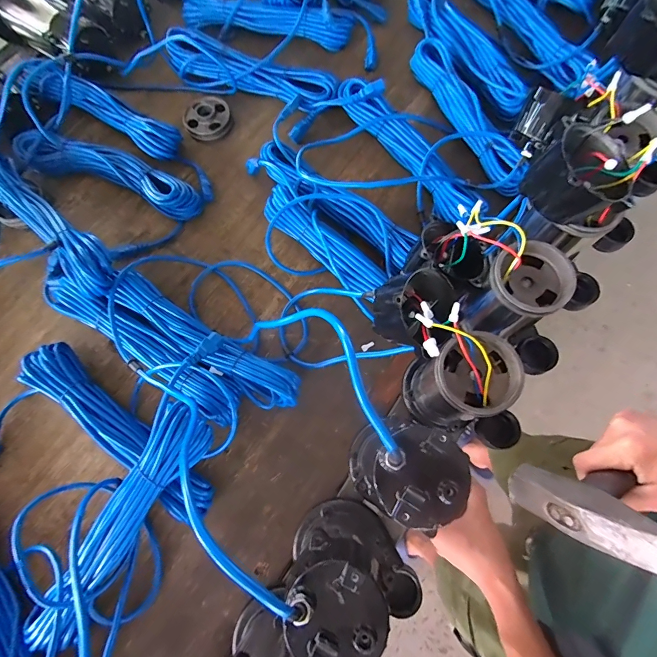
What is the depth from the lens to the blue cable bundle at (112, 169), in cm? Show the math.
Opposite edges: (15, 137), (204, 206)
True size across the line of sight: about 35.6 cm
Size in pixels = sqrt((204 - 15)^2 + (206 - 137)^2) = 201 px
Focal length: about 380 px
Distance from the camera = focal length * true size / size in pixels = 380 * 35.6 / 201 = 67.3 cm
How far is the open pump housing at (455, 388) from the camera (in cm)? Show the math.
Opposite edges: (403, 379), (525, 379)
True size across the line of sight: about 15.2 cm
Size in pixels = 525 - 403 = 122 px
Distance from the camera = focal length * true size / size in pixels = 380 * 15.2 / 122 = 47.3 cm
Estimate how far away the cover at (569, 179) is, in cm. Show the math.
Opposite edges: (619, 140), (544, 218)
True size across the line of sight: about 12.2 cm
Size in pixels = sqrt((619 - 544)^2 + (218 - 140)^2) = 108 px
Distance from the camera = focal length * true size / size in pixels = 380 * 12.2 / 108 = 42.9 cm
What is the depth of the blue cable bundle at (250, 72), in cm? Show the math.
Opposite edges: (165, 44), (330, 97)
True size across the line of sight: about 33.4 cm
Size in pixels = sqrt((330 - 165)^2 + (97 - 44)^2) = 173 px
Distance from the camera = focal length * true size / size in pixels = 380 * 33.4 / 173 = 73.4 cm
